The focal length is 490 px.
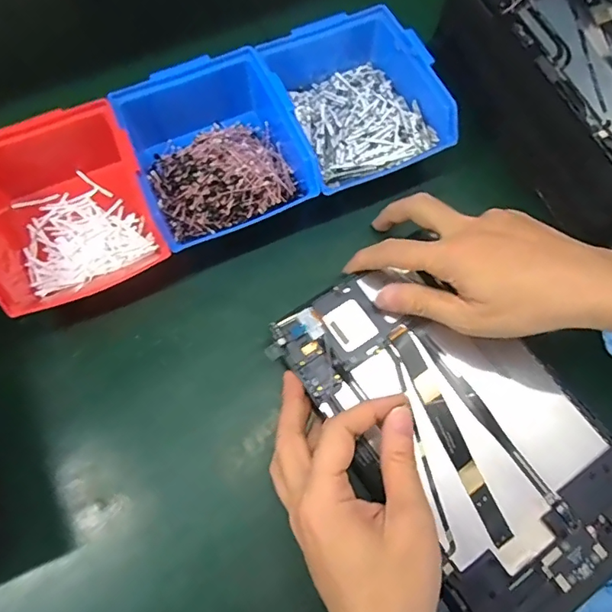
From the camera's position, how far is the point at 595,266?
0.29 metres

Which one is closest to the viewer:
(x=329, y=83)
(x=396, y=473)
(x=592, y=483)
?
(x=396, y=473)

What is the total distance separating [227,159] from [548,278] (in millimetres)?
247

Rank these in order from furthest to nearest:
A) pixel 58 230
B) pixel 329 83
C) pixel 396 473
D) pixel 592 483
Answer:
1. pixel 329 83
2. pixel 58 230
3. pixel 592 483
4. pixel 396 473

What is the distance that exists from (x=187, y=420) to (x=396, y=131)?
288mm

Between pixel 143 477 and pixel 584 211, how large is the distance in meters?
0.38

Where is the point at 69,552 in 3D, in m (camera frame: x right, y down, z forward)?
(-0.159, 0.165, 0.328)

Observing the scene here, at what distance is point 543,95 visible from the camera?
1.196 ft

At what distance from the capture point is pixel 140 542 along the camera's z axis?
33.1 centimetres

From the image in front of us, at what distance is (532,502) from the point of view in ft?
1.03

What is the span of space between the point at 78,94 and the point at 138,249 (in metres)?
0.28

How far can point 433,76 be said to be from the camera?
0.38m

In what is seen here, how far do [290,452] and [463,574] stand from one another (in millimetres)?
128

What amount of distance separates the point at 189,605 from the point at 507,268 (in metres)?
0.29

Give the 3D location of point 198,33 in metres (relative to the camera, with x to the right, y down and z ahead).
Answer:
(-0.143, -0.363, 0.650)

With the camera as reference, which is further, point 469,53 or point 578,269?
point 469,53

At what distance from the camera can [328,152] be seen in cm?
41.4

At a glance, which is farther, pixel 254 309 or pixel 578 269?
pixel 254 309

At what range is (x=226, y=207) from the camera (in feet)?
1.20

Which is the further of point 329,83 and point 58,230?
point 329,83

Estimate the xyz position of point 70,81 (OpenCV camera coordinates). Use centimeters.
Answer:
(-26.0, -24.9, 54.0)

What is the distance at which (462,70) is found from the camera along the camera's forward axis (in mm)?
426

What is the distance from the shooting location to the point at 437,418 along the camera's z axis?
1.079 feet
